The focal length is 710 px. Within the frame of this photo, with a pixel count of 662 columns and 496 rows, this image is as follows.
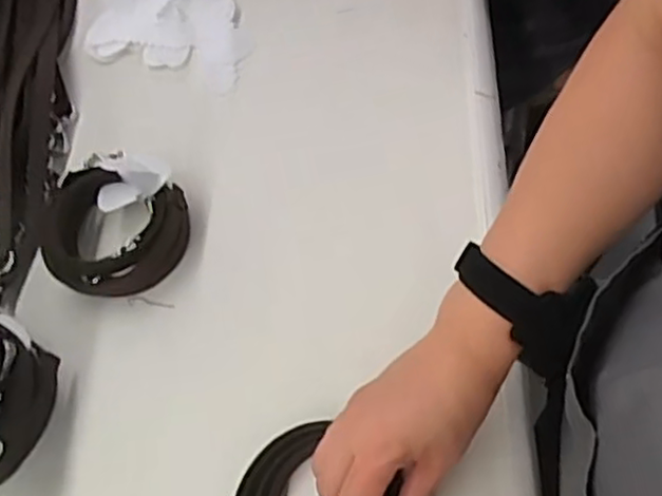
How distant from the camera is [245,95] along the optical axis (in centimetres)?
66.8

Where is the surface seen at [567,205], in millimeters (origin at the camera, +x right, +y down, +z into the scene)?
(131, -24, 384)

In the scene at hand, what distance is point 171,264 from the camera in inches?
22.80

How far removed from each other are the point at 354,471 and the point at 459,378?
79 millimetres

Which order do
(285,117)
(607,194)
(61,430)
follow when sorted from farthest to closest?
(285,117), (61,430), (607,194)

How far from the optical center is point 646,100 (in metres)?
0.343

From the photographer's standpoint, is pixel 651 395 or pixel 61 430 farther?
pixel 61 430

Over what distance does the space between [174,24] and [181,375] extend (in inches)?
13.80

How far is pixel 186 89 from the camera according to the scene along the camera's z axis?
682 millimetres

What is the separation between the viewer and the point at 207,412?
0.570 metres

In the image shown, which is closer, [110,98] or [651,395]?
[651,395]

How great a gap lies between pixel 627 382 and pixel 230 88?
461 mm

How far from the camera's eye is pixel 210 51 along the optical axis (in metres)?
0.683

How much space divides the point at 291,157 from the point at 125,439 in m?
0.278

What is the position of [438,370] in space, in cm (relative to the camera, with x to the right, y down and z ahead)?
(6.2, 7.0, 40.7)

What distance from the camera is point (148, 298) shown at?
577 millimetres

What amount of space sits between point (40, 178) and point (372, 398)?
15.45 inches

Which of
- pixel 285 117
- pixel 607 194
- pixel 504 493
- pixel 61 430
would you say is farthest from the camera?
pixel 285 117

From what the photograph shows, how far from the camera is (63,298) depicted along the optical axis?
1.854ft

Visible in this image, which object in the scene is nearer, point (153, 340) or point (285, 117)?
point (153, 340)

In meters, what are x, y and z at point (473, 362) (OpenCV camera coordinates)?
(0.081, 0.064, 0.401)

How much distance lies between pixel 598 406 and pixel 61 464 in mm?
379

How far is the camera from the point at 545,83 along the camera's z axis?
816 mm
